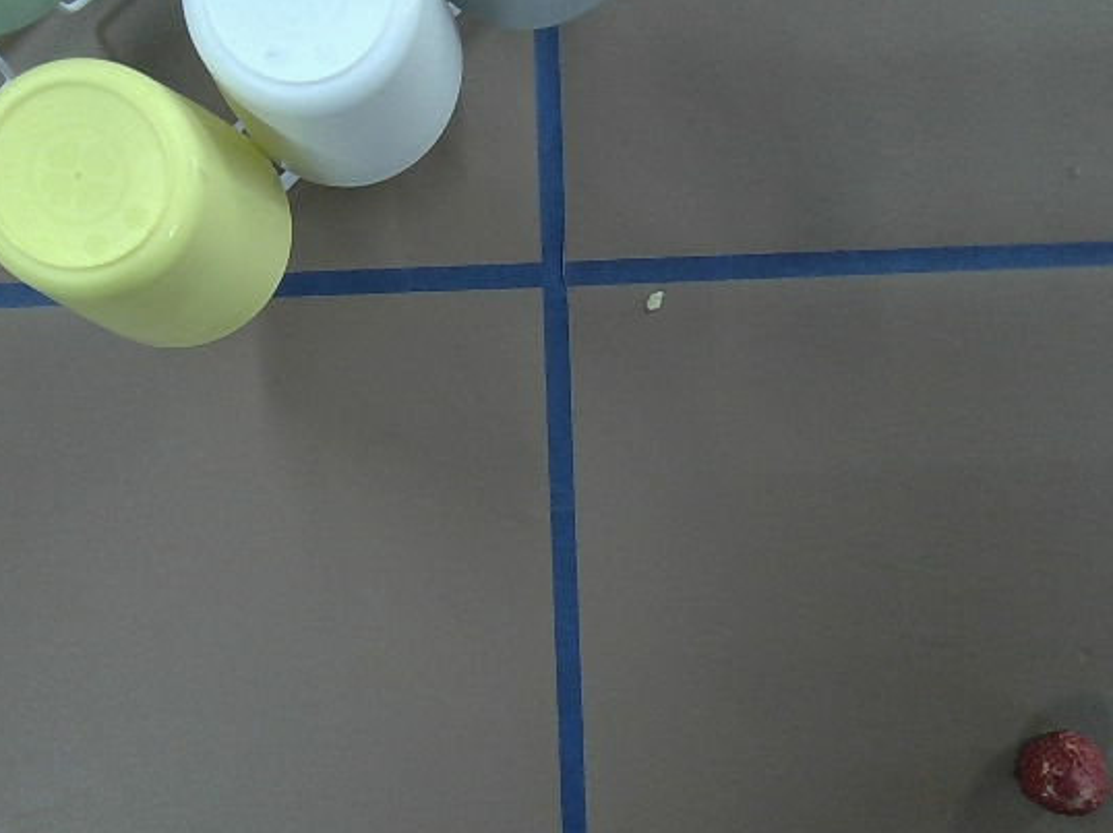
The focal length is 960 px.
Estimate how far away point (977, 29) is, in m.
0.376
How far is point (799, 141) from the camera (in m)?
0.378
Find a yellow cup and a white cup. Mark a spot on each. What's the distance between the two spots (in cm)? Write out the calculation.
Yellow cup: pixel (112, 195), depth ≈ 22.6 cm
White cup: pixel (315, 9), depth ≈ 22.7 cm
Offset across the image ≈ 6.5 cm
Depth offset = 22.7 − 22.6 = 0.1 cm
Distance = √(offset across the image² + depth offset²) = √(6.5² + 0.1²) = 6.5 cm
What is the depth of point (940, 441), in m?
0.379
